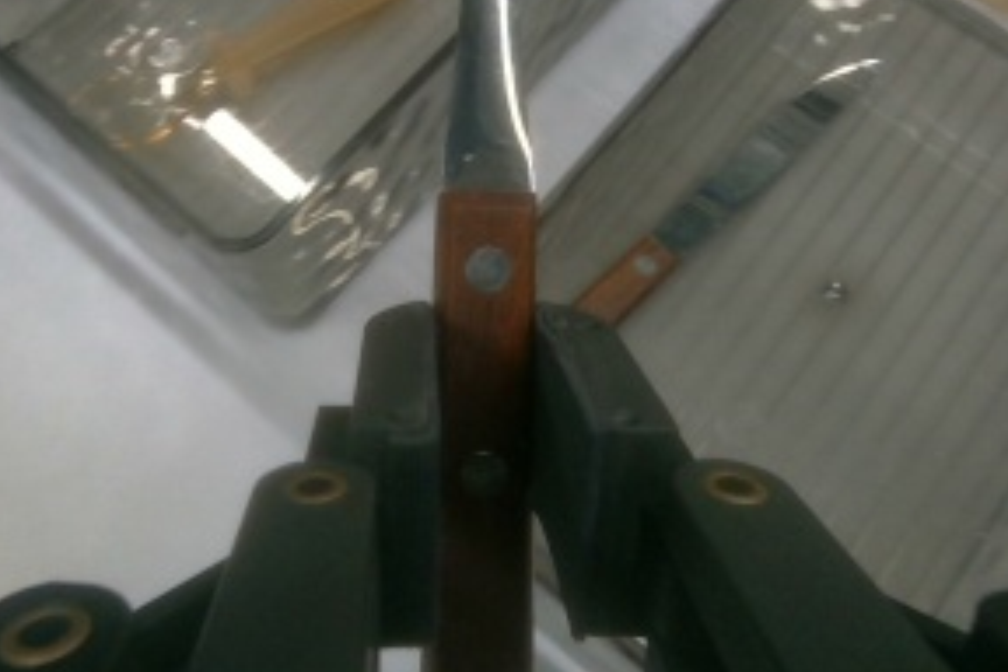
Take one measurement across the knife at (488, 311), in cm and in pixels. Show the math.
True span ≈ 1.1 cm
Edges: (434, 310), (528, 313)
Span in pixels = sqrt((528 - 434)^2 + (313 - 310)^2) = 94 px
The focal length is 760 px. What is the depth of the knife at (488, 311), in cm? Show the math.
Depth = focal length * true span / span in pixels = 760 * 1.1 / 94 = 8.9 cm
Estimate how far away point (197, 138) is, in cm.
25.6
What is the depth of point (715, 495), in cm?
6.6
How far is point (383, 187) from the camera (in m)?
0.206
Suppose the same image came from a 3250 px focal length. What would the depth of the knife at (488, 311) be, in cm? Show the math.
Depth = focal length * true span / span in pixels = 3250 * 1.1 / 94 = 38.0 cm
